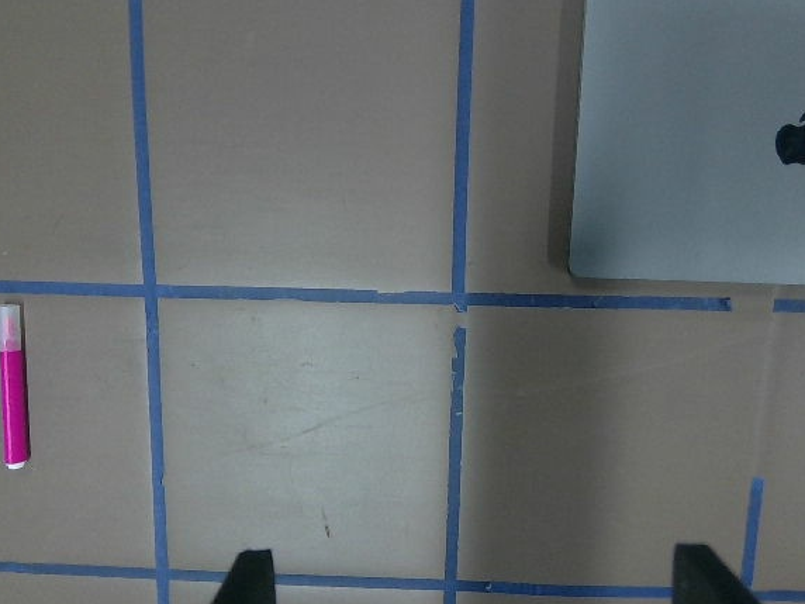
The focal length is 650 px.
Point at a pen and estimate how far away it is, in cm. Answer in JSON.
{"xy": [16, 406], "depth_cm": 51.9}
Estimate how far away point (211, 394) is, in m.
0.520
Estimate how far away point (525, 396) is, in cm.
51.1
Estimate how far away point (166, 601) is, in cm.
55.1
